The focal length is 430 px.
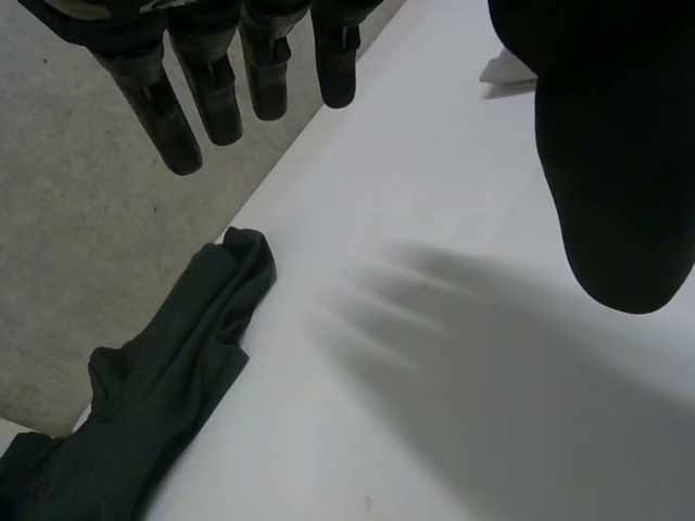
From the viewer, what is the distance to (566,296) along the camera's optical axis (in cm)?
17.3

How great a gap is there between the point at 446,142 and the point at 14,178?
0.569 metres

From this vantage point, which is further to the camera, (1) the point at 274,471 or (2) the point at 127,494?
(2) the point at 127,494

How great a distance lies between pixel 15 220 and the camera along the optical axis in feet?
1.862

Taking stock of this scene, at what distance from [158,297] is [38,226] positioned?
0.186m

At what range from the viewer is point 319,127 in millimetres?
637

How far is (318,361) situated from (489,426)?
0.409ft

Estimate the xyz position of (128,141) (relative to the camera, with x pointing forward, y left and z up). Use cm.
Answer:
(61.2, 31.8, 17.7)

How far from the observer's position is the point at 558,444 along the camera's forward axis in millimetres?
143

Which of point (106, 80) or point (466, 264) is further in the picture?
point (106, 80)

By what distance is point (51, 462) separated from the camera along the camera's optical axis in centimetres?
47.6

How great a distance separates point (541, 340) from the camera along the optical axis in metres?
0.170

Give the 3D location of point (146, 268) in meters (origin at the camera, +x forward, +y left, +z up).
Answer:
(0.652, 0.311, -0.007)

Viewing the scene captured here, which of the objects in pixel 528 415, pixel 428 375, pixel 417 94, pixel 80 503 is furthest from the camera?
pixel 417 94

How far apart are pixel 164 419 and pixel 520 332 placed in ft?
0.835

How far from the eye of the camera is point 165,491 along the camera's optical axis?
0.304 meters

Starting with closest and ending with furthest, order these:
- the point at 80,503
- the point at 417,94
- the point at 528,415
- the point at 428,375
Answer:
the point at 528,415 → the point at 428,375 → the point at 80,503 → the point at 417,94

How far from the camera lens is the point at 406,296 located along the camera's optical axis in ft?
0.799

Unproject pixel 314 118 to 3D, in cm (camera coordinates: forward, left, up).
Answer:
(71.4, 5.7, 24.4)

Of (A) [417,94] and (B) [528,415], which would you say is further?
(A) [417,94]

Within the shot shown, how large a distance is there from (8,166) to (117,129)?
142 mm

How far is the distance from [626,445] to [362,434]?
11.3 centimetres

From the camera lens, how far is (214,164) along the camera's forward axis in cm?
67.1
